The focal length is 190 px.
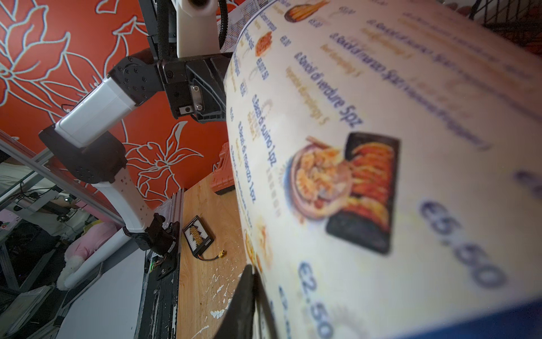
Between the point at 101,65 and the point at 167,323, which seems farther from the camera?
the point at 101,65

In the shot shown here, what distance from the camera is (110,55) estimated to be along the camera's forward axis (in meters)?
0.635

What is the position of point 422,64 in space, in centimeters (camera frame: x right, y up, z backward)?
(4.8, 2.8, -5.7)

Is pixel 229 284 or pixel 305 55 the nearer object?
pixel 305 55

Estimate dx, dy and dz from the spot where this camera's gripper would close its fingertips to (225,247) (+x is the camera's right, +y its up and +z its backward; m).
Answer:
(-0.117, -0.170, -0.454)

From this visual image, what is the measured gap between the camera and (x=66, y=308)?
715 millimetres

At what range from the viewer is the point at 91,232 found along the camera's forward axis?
84.6 centimetres

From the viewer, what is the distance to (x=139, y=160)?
81.2 cm

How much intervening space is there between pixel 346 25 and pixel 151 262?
0.802 metres

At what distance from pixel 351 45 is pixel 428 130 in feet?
0.136

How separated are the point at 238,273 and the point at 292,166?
1.584 feet

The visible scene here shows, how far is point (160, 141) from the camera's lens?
0.807 m

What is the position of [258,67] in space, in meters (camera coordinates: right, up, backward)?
(-0.004, 0.048, -0.098)

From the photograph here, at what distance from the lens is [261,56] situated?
101 mm

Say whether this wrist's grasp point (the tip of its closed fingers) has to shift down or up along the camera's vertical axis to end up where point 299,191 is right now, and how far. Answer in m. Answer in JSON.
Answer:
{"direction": "up", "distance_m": 0.042}

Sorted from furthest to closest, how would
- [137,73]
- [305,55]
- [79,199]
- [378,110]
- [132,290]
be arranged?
[79,199] > [132,290] > [137,73] > [305,55] > [378,110]

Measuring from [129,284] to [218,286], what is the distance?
1.273 feet

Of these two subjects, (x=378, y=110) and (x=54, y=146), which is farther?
(x=54, y=146)

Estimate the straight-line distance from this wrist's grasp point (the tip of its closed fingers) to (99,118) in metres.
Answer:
0.430

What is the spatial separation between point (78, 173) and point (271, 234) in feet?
1.663

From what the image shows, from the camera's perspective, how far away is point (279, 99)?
0.079 meters

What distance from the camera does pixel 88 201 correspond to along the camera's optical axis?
0.784 meters

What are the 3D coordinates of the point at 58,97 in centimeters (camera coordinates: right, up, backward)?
(-69.7, 21.2, -63.6)

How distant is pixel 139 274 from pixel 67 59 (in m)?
0.696

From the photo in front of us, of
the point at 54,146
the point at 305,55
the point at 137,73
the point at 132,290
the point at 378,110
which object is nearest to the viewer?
the point at 378,110

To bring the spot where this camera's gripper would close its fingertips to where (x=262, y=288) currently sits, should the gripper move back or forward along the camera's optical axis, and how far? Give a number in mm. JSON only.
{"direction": "back", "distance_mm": 19}

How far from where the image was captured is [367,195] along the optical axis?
51 mm
